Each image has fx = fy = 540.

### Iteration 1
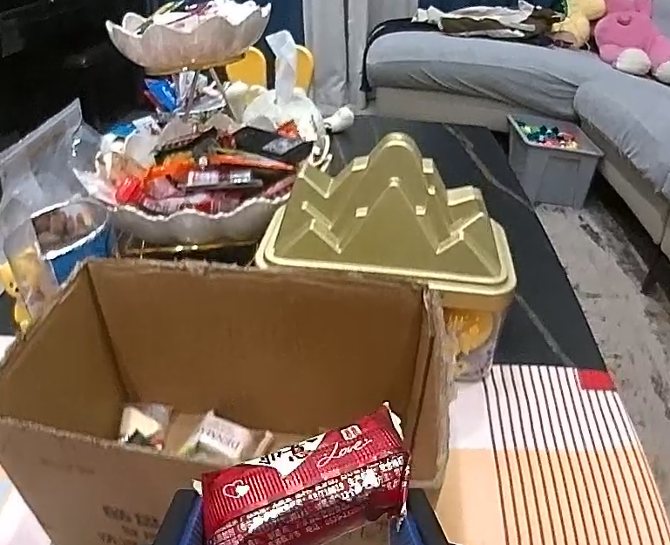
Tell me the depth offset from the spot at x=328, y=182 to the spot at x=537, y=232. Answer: Around 0.256 m
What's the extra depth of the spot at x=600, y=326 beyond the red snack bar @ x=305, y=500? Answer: Around 1.057 m
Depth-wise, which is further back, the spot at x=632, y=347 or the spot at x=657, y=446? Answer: The spot at x=632, y=347

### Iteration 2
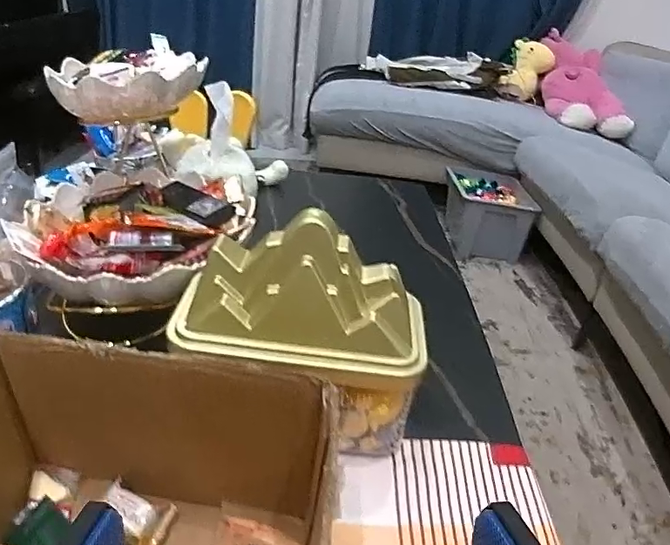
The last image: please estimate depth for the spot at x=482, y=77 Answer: Around 2.121 m
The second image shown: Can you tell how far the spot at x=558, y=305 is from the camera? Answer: Around 1.557 m
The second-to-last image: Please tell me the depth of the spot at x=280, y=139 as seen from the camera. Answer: Around 0.604 m
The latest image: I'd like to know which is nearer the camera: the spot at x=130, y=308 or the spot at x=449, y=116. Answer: The spot at x=130, y=308
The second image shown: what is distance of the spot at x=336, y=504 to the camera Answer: Around 0.230 m
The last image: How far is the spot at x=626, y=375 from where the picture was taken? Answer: Around 1.278 m
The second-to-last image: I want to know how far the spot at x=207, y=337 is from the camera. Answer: Around 0.356 m
